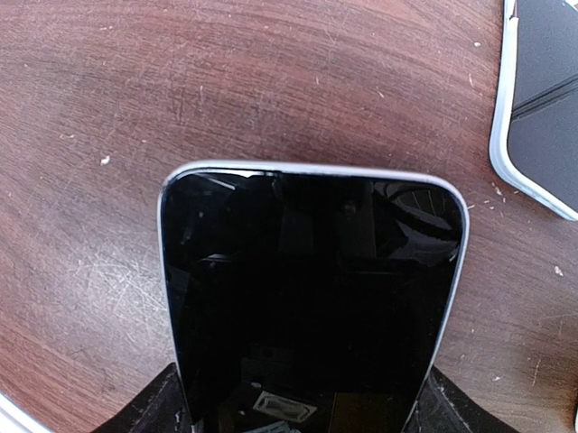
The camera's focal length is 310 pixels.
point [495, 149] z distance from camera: 0.111m.
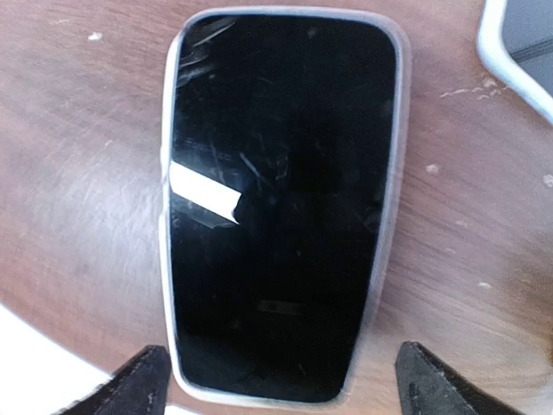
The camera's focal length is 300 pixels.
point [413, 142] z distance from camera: 0.107m.
